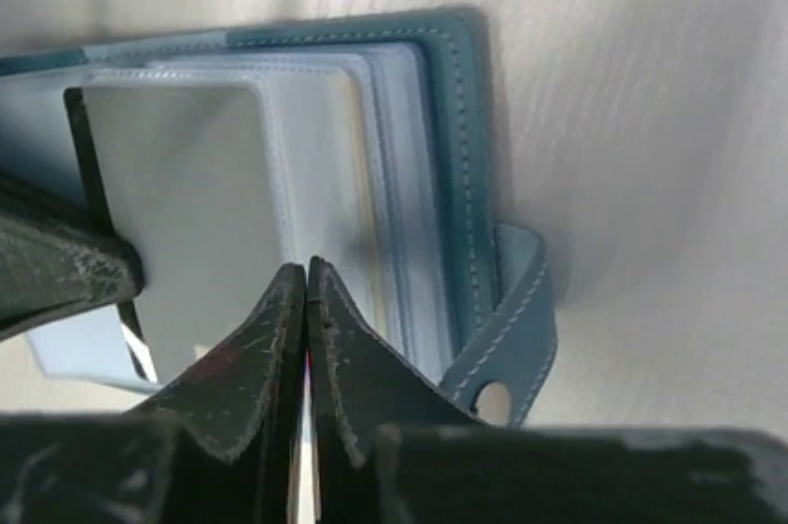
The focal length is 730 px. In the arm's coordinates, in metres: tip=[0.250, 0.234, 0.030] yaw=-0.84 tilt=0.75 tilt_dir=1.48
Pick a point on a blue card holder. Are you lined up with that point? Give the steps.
Blue card holder: at (501, 283)
Where the gripper would land if lowered vertically: (355, 244)
Error right in the picture: about 0.036 m
Error up in the picture: about 0.003 m
Picture right, in the arm's axes = (cos(yaw), sin(yaw)) = (cos(-0.84), sin(-0.84)) = (0.667, -0.745)
Picture up, in the arm's axes = (-sin(yaw), cos(yaw)) = (0.745, 0.667)
Move = error right * picture right + error up * picture up = 0.036 * (0.667, -0.745) + 0.003 * (0.745, 0.667) = (0.026, -0.025) m
New position = tip + move = (0.250, 0.234) + (0.026, -0.025) = (0.276, 0.209) m
Length of the move = sqrt(0.026^2 + (-0.025)^2) = 0.036 m
Lined up (within 0.02 m)? 0.036 >= 0.02, so no
